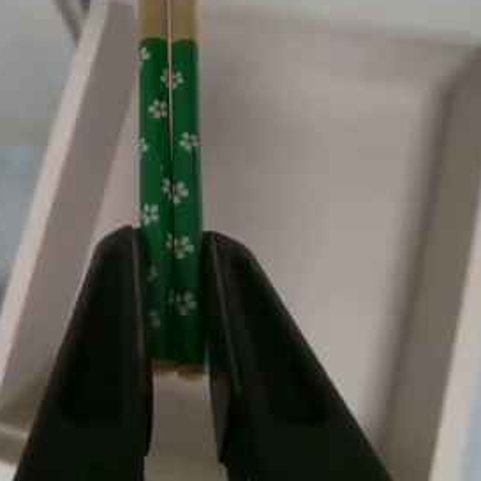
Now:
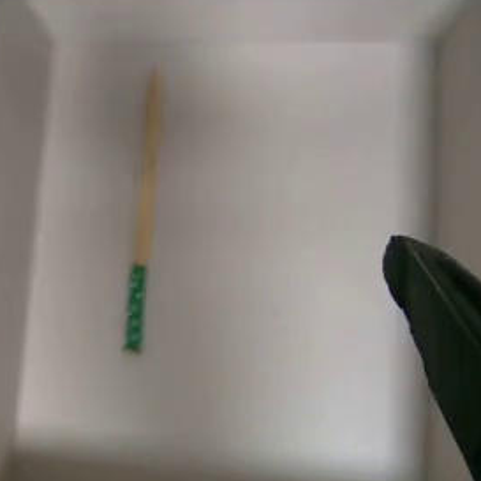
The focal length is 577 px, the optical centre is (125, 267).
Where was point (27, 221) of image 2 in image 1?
[100, 186]
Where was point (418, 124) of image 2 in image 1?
[423, 159]
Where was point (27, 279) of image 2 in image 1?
[91, 233]
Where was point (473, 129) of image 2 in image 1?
[459, 165]
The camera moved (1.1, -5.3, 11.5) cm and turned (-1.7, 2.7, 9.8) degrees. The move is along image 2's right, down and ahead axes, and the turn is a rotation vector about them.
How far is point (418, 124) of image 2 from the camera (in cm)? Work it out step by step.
In image 1: (423, 159)
Lens distortion: small
With the camera's turn undone = (423, 159) rotated by (1.7, -2.7, -9.8) degrees = (368, 98)
Parallax in x = 368 - 418 = -50 px
Pixels from centre = 368 - 125 = 243 px
Depth = (focal length * move right - pixels from centre * move ahead) / parallax = (577 * 1.1 - 243 * 11.5) / (-50) = (634.7 - 2794.5) / (-50) = -2159.8 / (-50) = 43.2 cm
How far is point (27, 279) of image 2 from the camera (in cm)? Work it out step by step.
In image 1: (91, 233)
Lens distortion: small
With the camera's turn undone = (91, 233) rotated by (1.7, -2.7, -9.8) degrees = (57, 224)
Parallax in y = 224 - 279 = -55 px
Pixels from centre = 224 - 267 = -43 px
Depth = (focal length * move down - pixels from centre * move ahead) / parallax = (577 * (-5.3) - (-43) * 11.5) / (-55) = (-3058.1 - (-494.5)) / (-55) = -2563.6 / (-55) = 46.6 cm
